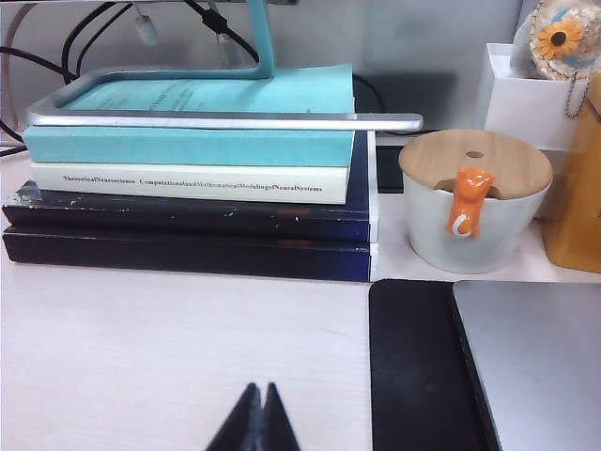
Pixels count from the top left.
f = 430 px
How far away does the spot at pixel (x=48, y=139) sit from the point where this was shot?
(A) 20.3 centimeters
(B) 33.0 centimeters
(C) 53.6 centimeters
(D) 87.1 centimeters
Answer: (B) 33.0 centimeters
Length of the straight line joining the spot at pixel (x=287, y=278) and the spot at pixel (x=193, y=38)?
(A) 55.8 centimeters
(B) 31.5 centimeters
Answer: (B) 31.5 centimeters
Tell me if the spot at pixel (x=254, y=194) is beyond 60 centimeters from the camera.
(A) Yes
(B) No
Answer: (B) No
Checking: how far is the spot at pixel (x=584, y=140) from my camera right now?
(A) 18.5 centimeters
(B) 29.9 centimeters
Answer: (B) 29.9 centimeters
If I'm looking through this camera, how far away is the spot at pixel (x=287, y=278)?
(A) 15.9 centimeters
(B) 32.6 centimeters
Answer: (B) 32.6 centimeters
